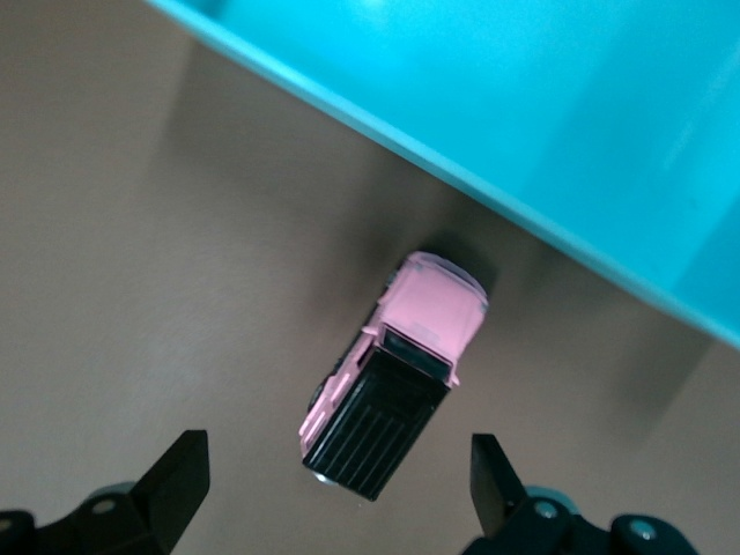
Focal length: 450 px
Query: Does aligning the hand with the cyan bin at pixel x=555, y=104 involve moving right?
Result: Yes.
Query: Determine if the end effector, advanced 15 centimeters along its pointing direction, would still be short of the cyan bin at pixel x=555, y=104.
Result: No.
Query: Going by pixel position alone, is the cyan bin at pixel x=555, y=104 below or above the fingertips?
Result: Above.
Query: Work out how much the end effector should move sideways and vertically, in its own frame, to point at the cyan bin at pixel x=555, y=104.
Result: Right 9.9 centimeters / up 13.7 centimeters.
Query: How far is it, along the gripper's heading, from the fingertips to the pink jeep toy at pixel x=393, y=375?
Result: 1.0 centimeters.
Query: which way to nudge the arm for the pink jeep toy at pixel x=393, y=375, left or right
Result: Right.
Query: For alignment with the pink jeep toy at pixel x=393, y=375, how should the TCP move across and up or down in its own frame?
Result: Right 1.9 centimeters / up 2.2 centimeters.
